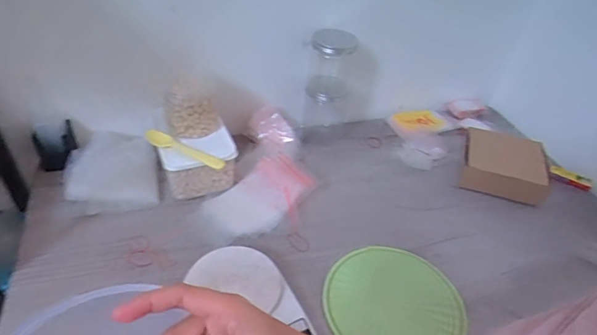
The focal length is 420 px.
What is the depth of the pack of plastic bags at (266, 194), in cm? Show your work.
Edge pixels: (220, 230), (301, 167)
Actual size parallel to the image plane ≈ 18.6 cm
Apparent size = √((301 − 220)² + (230 − 167)²) = 103 px
Depth = focal length × actual size ÷ apparent size = 420 × 18.6 ÷ 103 = 75.8 cm
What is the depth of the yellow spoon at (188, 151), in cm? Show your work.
Edge pixels: (145, 132), (225, 166)
Actual size parallel to the image plane ≈ 14.9 cm
Apparent size = √((225 − 145)² + (166 − 132)²) = 87 px
Depth = focal length × actual size ÷ apparent size = 420 × 14.9 ÷ 87 = 71.9 cm
